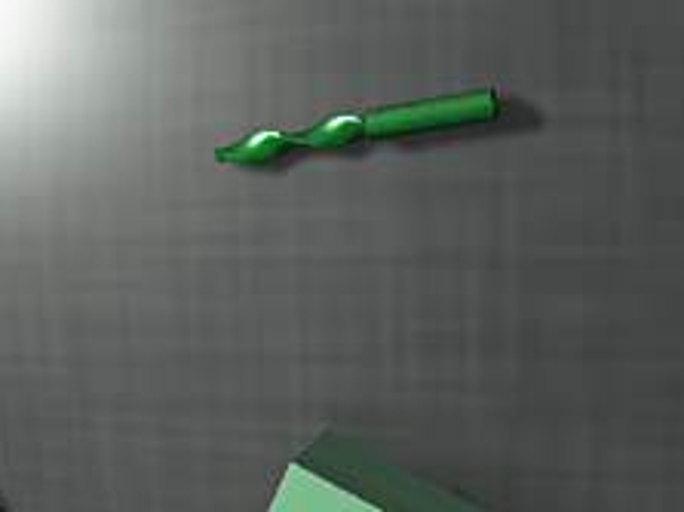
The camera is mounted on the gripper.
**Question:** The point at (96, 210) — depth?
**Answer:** 21.8 centimeters

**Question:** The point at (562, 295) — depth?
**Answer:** 18.9 centimeters

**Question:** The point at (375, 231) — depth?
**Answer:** 19.9 centimeters

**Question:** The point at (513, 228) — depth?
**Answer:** 19.1 centimeters

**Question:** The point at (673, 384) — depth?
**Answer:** 18.3 centimeters

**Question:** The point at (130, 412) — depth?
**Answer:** 22.0 centimeters

